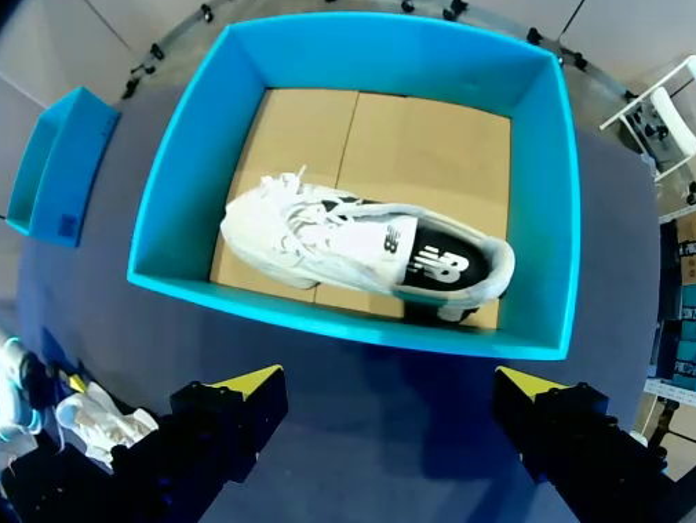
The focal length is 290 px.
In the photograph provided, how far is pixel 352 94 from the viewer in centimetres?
34.9

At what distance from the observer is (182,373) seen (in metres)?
0.34

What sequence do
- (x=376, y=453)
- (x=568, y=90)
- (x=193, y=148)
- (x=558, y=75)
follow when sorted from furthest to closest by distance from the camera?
(x=568, y=90) > (x=376, y=453) > (x=193, y=148) > (x=558, y=75)

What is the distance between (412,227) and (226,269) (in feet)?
0.78

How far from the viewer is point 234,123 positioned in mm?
327

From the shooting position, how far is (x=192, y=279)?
1.014ft

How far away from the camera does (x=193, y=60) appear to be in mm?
1388

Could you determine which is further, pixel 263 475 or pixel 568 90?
pixel 568 90

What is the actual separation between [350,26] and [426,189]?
0.21 meters

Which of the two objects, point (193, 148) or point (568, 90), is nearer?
point (193, 148)

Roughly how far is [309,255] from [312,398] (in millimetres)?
182

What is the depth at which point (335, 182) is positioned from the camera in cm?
33.8

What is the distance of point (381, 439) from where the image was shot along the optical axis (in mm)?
299

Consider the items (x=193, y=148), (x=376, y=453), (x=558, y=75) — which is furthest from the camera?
(x=376, y=453)

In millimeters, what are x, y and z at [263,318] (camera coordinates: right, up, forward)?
(-58, -38, 191)

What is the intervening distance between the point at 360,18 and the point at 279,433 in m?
0.48

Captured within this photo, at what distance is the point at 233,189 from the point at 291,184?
139mm

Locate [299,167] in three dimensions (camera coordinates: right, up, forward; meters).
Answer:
(-0.062, 0.116, 0.346)

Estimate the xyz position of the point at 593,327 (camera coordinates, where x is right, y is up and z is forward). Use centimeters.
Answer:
(32.1, -8.9, 27.6)

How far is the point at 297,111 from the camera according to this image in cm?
35.6

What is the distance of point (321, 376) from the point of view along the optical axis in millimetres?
318

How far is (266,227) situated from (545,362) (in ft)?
1.16
